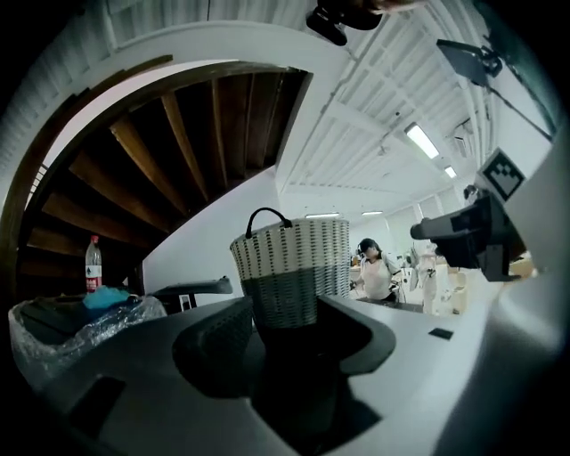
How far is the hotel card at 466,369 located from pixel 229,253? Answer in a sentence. I can't spot any hotel card.
